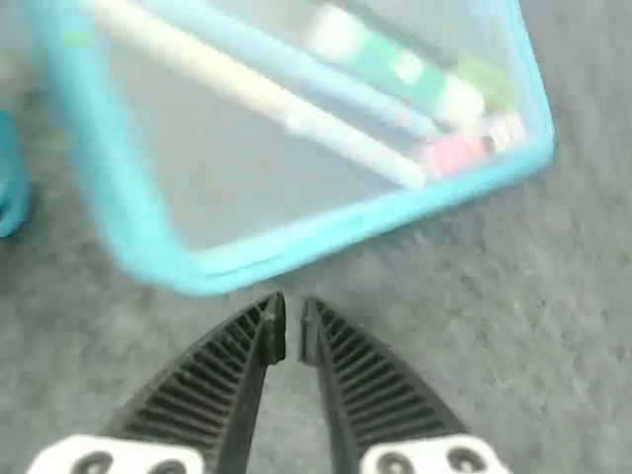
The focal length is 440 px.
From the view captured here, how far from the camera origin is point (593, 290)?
0.24 metres

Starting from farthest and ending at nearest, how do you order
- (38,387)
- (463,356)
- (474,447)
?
(463,356) → (38,387) → (474,447)

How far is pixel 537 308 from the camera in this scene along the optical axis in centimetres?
23.0

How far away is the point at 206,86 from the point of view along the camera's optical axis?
19.7cm

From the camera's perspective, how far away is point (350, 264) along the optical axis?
208 mm

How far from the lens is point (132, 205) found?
174 millimetres

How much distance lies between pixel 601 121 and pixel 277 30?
0.20 meters

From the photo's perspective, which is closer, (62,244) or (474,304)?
(62,244)

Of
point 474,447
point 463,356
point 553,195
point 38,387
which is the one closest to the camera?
point 474,447

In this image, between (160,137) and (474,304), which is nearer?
(160,137)

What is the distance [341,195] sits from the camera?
207 mm

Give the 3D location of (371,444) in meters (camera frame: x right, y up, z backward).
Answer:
(0.008, -0.037, -0.080)

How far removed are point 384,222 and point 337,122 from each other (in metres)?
0.05

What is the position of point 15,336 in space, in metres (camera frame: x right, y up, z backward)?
(-0.118, -0.038, -0.170)

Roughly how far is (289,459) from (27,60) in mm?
202

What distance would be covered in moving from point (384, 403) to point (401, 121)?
6.48 inches

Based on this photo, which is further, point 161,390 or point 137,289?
point 137,289

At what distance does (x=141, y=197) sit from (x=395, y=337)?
0.13m

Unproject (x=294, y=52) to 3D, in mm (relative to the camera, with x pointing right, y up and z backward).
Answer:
(-15, 89, -215)

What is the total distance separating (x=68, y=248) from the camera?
18.0 centimetres

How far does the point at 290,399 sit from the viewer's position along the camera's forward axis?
7.46 inches

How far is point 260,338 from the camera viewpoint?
0.12 metres
